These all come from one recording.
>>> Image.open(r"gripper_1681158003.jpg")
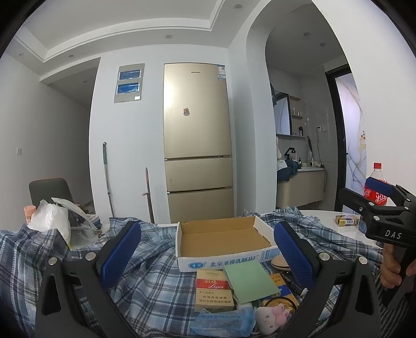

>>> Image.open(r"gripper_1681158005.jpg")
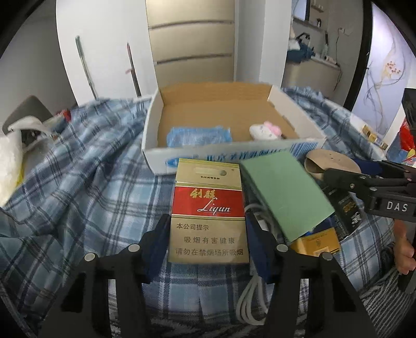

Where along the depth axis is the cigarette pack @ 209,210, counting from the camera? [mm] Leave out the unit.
116
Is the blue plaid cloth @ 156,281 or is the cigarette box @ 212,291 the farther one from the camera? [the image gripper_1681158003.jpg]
blue plaid cloth
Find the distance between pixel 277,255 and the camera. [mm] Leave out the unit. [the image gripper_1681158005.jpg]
70
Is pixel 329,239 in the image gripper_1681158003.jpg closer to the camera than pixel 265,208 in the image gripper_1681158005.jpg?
nope
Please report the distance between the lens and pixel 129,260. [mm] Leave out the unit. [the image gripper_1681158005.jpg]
64
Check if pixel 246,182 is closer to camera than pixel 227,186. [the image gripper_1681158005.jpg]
nope
